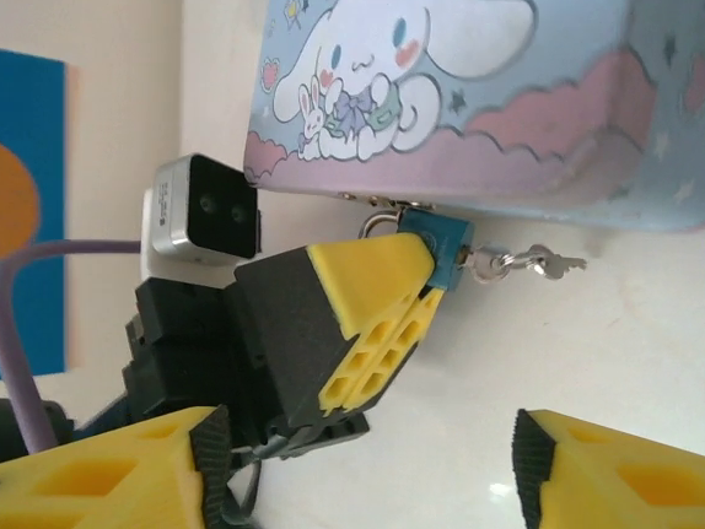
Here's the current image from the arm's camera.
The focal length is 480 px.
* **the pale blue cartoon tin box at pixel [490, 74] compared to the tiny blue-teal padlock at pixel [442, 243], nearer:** The pale blue cartoon tin box
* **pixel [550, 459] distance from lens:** 7.6 cm
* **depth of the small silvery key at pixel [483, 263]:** 16.1 cm
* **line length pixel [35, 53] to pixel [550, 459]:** 76.1 cm
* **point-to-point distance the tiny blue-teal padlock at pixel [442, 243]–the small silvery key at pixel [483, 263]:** 1.5 cm
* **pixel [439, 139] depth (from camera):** 11.9 cm
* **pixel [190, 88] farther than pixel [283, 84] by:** 41.6 cm
